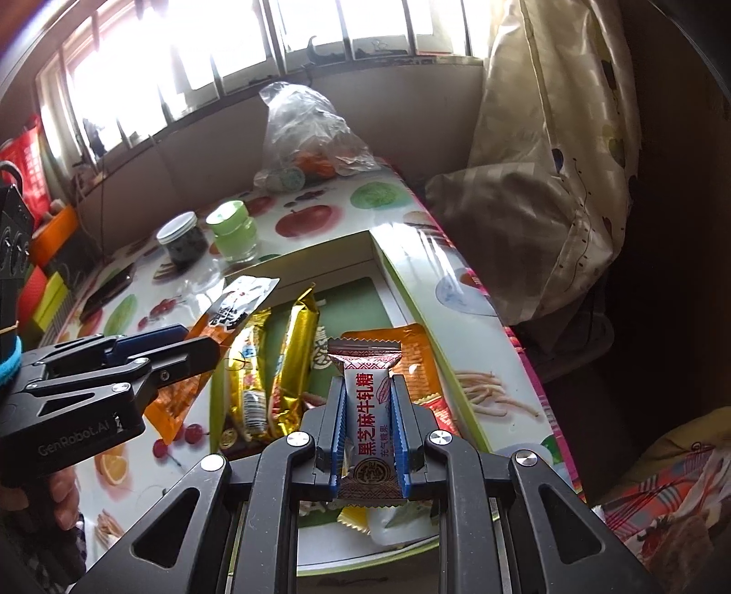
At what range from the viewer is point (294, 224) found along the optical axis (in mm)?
365

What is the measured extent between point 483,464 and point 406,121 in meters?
0.633

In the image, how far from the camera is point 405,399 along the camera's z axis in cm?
9.9

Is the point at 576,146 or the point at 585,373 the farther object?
the point at 585,373

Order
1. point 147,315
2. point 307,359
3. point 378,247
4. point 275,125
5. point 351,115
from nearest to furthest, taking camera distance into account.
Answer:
point 307,359
point 378,247
point 147,315
point 275,125
point 351,115

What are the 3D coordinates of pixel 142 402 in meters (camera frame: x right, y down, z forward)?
(-0.083, 0.034, 0.077)

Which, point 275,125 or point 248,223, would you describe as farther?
point 275,125

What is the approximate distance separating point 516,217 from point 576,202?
123 mm

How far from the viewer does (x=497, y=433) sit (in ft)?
0.480

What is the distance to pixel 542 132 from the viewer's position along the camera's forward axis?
1.291 feet

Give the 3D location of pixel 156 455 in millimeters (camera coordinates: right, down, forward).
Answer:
(-176, 122, 165)

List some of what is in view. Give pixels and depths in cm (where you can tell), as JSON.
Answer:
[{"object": "white-and-maroon nougat candy", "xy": [366, 407], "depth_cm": 10.3}, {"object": "pouch", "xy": [238, 306], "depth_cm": 16.4}, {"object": "orange packet", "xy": [416, 357], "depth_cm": 16.2}, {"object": "box", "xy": [394, 285]}]

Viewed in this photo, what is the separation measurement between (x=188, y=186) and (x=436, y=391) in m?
0.665

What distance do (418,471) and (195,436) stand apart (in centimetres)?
19.0

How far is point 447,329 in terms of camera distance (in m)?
0.206

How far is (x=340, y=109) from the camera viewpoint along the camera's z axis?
18.61 inches

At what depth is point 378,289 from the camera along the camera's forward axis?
244 millimetres

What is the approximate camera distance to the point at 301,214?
1.263 feet
